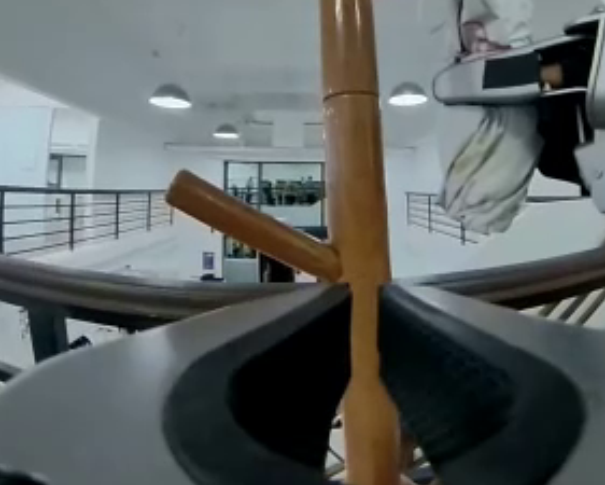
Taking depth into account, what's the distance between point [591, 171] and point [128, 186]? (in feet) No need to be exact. around 24 ft
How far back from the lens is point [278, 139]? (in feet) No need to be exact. around 21 ft
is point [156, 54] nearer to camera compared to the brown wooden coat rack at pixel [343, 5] no
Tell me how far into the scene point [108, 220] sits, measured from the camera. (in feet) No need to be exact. around 20 ft
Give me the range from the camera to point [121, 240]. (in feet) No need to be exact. around 20 ft
